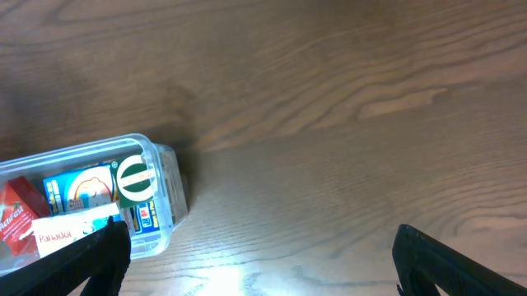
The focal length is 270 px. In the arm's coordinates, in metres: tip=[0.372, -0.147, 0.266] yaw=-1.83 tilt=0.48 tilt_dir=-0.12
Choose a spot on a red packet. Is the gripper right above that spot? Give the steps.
Red packet: at (17, 215)
Where the gripper would land: (275, 180)
Offset right in the image ≈ -0.319 m
Offset up in the image ≈ -0.041 m
Image right, in the arm's axes = (cos(yaw), sin(yaw)) = (cos(-1.83), sin(-1.83)) = (-0.256, -0.967)
Image up, in the arm's axes = (-sin(yaw), cos(yaw)) = (0.967, -0.256)
Move = offset right × image right + offset up × image up = -0.319 × (-0.256, -0.967) + (-0.041) × (0.967, -0.256) = (0.042, 0.319) m
New position = tip + move = (0.372, -0.147) + (0.042, 0.319) = (0.414, 0.172) m
Length of the move = √(0.042² + 0.319²) = 0.322 m
Lined up (within 0.02 m)? 0.322 ≥ 0.02, so no
